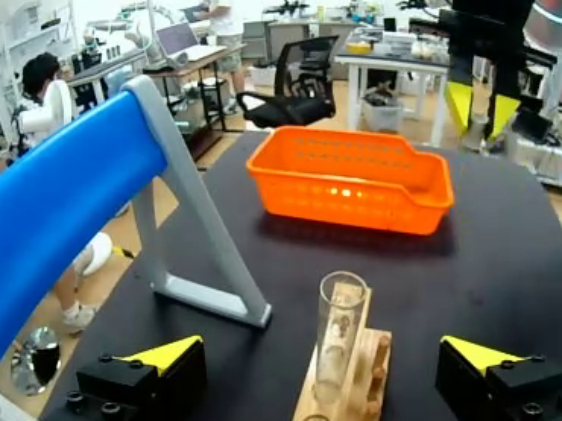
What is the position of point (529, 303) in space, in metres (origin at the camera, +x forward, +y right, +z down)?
(0.318, 0.322, 0.121)

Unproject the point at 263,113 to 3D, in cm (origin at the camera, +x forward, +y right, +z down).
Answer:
(179.2, -10.7, -55.5)

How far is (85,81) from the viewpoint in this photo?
2.378 m

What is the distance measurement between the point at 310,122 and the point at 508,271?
5.248ft

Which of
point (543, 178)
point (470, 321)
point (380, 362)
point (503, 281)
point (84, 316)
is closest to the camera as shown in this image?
point (380, 362)

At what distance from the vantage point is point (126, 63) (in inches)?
103.94

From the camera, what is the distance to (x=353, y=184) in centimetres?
41.3

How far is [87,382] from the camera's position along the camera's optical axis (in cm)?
6.6

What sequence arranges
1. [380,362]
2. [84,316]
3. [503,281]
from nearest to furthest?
1. [380,362]
2. [503,281]
3. [84,316]

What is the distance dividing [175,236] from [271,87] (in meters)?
3.492

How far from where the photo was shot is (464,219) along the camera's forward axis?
0.461 meters

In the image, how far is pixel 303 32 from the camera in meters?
3.402

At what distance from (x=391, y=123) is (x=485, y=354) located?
8.348ft

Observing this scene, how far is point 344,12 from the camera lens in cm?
357.3

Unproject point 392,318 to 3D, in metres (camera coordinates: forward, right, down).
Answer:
(0.341, 0.127, 0.125)

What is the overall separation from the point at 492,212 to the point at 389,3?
15.384ft

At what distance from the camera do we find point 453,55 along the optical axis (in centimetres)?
21.2

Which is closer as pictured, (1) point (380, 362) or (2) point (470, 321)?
(1) point (380, 362)

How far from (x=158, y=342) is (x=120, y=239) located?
1575 mm

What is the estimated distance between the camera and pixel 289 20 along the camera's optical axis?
357.9 cm

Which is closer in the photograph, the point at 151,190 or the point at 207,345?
the point at 151,190

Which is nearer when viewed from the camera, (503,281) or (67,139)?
(67,139)

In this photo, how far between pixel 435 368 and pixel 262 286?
0.754ft
